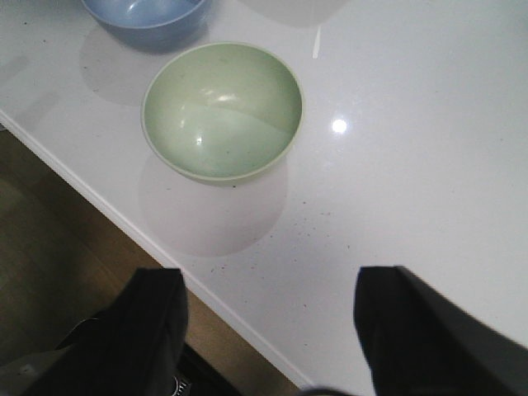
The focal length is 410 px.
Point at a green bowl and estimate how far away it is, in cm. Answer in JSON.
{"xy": [223, 111], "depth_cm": 38.2}
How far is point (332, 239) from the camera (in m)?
0.350
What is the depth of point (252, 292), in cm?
33.5
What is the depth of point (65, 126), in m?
0.400
